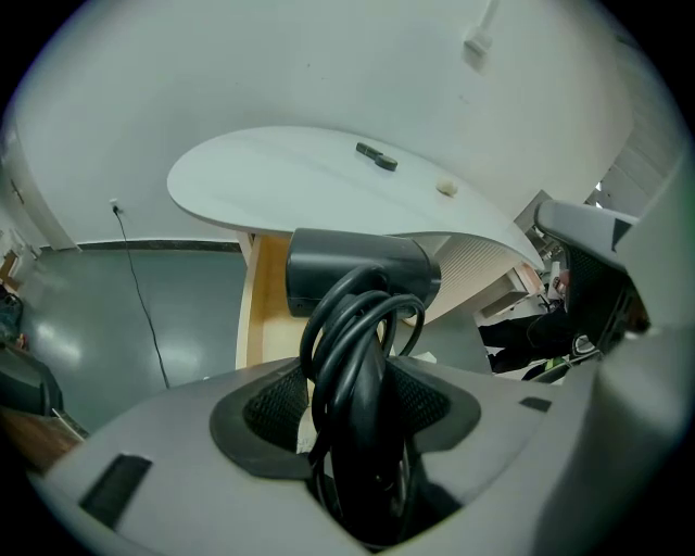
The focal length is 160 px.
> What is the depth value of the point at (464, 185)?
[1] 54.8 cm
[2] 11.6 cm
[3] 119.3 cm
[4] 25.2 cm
[1] 54.8 cm
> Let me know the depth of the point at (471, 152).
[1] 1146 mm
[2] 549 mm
[2] 549 mm
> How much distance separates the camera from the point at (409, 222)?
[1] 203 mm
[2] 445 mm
[1] 203 mm
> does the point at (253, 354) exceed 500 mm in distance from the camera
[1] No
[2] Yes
[1] No
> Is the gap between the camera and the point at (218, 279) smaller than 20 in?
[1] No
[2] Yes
[1] No
